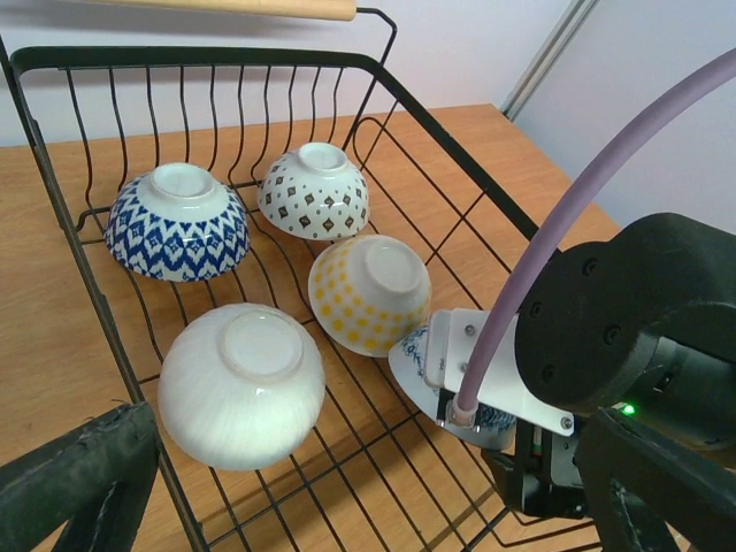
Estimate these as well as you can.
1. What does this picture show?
Several upside-down bowls, some patterned and one plain white, sit in a black wire basket on a wooden surface, with parts of a robot in view.
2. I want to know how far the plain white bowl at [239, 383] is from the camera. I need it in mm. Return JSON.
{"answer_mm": 272}
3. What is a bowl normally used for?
It is normally used for holding or serving food.
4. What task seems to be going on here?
A robot seems to be handling bowls in a wire basket.
